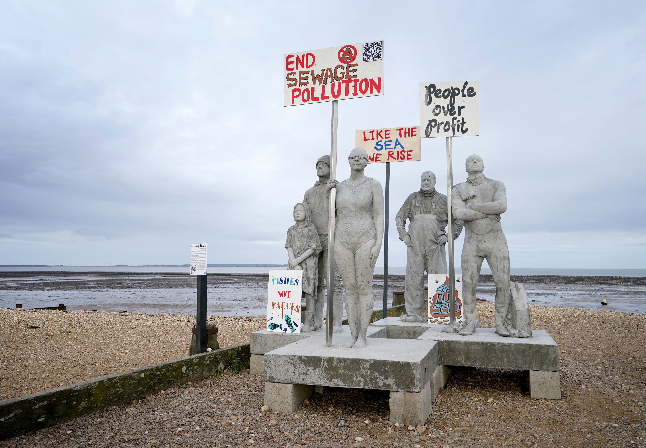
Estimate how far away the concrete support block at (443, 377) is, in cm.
534.0
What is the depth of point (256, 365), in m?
5.96
